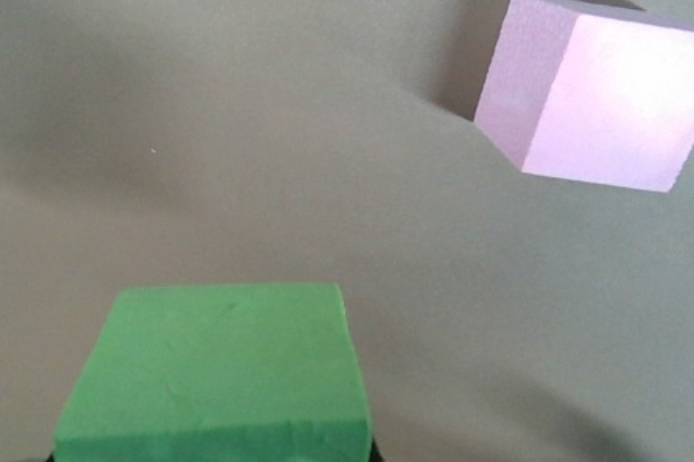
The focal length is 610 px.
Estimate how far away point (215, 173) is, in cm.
29.7
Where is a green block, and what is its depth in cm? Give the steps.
Position in the image: (215, 436)
Edges: (56, 435), (371, 435)
Span in the image = 371 - 56 = 315 px
Real span: about 5.9 cm
Distance from the camera = focal length * real span / span in the image = 610 * 5.9 / 315 = 11.4 cm
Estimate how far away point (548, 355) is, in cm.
34.8
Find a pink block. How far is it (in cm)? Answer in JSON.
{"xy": [598, 94], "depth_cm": 21.6}
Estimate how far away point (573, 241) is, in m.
0.31
